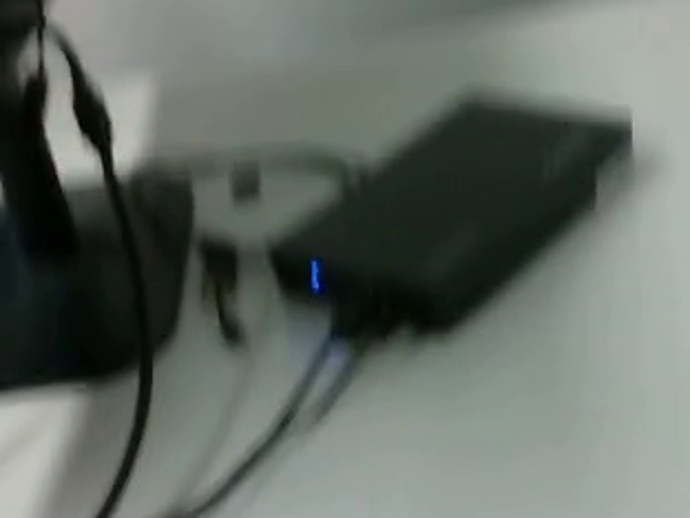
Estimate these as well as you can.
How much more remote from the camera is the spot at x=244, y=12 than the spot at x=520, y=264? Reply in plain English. Around 0.340 m deeper.
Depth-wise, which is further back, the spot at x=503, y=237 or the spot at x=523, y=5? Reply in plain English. I'd go with the spot at x=523, y=5.
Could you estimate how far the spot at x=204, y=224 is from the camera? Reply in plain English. It's about 0.761 m away.
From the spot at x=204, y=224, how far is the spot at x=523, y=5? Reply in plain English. Around 0.346 m, point to point.
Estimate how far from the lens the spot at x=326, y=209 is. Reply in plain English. Looks like 0.695 m.
